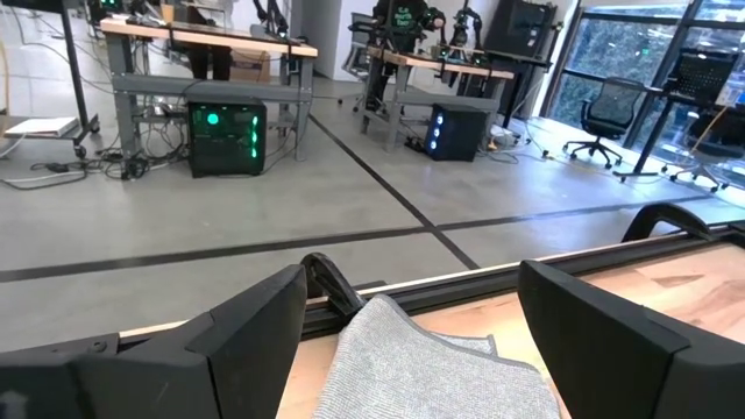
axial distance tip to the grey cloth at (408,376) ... 110 mm
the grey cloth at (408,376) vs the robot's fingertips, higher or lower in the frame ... lower
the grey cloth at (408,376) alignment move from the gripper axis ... right 11 mm, then down 139 mm
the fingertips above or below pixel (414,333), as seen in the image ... above
